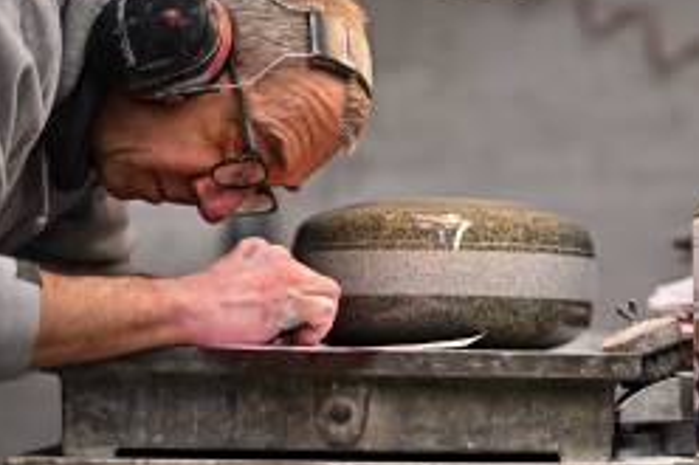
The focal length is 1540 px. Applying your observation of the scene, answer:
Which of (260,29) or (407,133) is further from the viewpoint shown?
(407,133)

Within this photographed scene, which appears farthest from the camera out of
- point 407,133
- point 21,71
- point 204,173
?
point 407,133

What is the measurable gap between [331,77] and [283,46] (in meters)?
0.08

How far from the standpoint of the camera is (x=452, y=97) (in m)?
4.32

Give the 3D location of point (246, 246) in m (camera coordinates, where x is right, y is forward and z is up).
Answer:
(-0.12, 1.80, -0.02)

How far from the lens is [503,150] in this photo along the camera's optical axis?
4292 millimetres

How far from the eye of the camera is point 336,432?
1.71 meters

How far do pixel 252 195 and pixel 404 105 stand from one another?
2374mm

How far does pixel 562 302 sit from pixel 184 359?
459mm

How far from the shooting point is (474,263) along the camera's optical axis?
70.5 inches

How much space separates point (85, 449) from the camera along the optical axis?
172 cm

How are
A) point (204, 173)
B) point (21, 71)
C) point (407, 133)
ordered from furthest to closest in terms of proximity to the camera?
point (407, 133) → point (204, 173) → point (21, 71)

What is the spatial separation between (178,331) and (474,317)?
1.13 ft

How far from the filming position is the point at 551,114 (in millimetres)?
4297

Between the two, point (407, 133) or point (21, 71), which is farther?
point (407, 133)

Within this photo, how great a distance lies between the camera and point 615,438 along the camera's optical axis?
6.09 feet

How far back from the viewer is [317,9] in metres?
1.89

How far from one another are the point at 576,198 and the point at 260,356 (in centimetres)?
271

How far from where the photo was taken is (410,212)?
1.83 meters

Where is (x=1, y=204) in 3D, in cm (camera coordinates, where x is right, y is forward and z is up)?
(-37, 173, 3)

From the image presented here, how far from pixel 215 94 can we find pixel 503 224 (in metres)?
0.37

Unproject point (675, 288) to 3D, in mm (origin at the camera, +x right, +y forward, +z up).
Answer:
(520, 2421, -88)

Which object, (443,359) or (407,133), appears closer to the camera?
(443,359)
